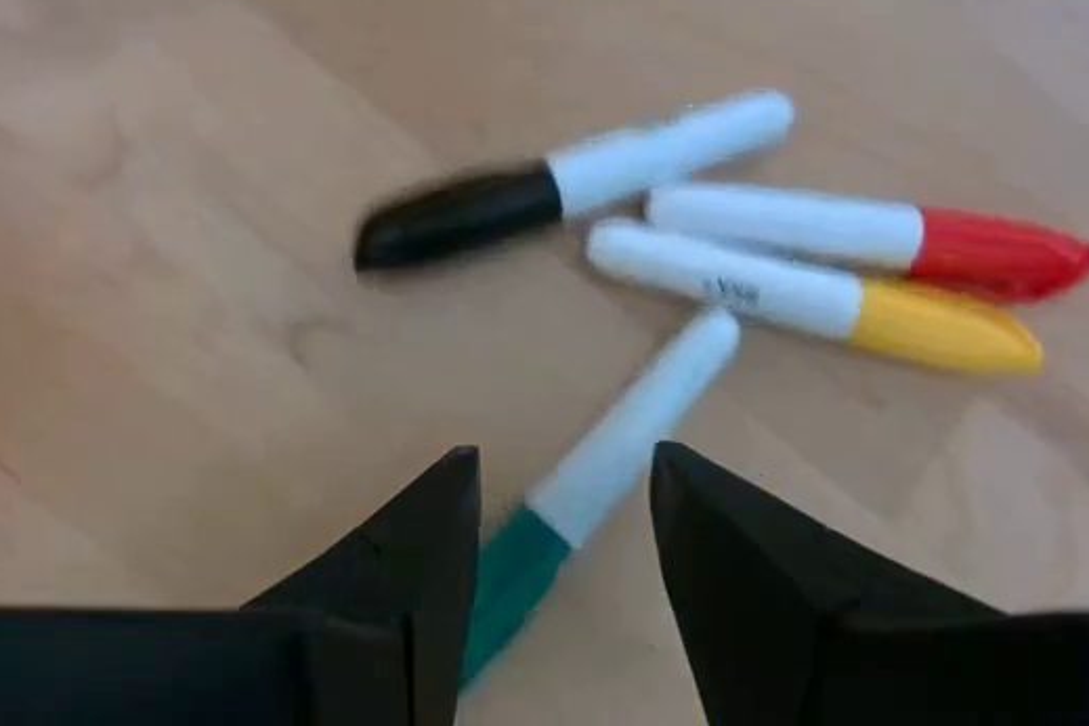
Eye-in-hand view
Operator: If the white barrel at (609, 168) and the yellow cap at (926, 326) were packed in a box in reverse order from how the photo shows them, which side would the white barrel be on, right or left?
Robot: Right
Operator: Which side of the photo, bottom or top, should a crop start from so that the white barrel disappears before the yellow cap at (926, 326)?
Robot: Top
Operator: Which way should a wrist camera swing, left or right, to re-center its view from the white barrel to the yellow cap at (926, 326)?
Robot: Right
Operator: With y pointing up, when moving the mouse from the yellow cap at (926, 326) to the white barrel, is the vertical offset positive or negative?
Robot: Positive
